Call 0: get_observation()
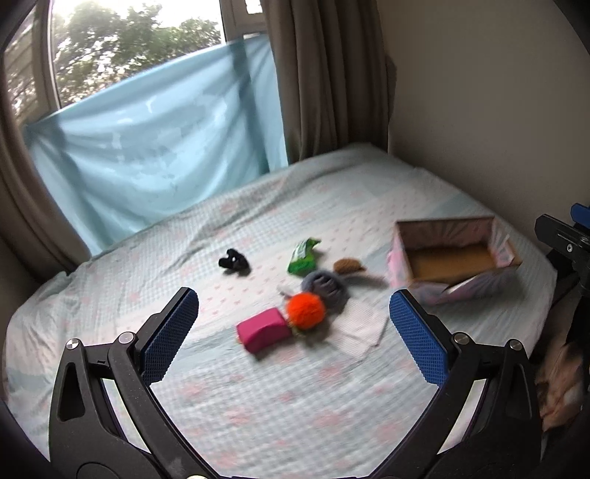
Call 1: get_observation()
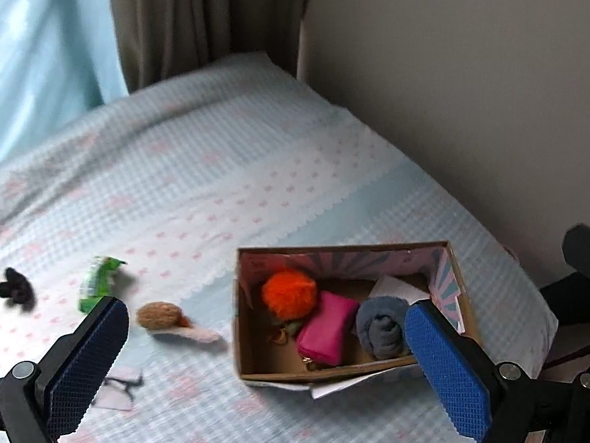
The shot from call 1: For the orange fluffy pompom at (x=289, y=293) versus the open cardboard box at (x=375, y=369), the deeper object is the orange fluffy pompom.
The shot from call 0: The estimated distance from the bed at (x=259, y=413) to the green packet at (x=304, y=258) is 37.0 centimetres.
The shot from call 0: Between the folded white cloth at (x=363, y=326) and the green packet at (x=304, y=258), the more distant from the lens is the green packet.
